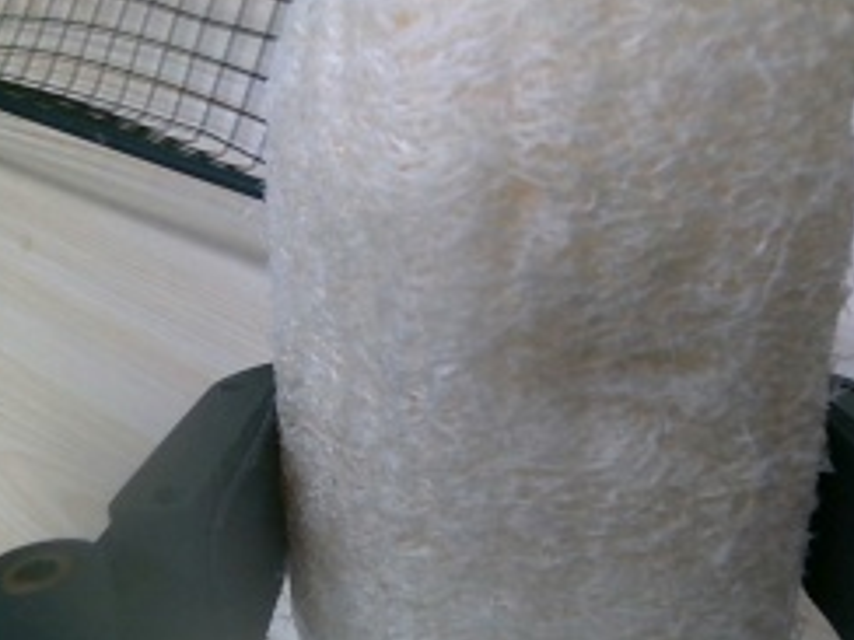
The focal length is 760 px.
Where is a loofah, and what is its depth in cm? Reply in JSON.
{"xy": [565, 183], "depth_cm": 5.9}
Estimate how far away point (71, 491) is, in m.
0.273
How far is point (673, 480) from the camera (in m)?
0.067
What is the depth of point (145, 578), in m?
0.068
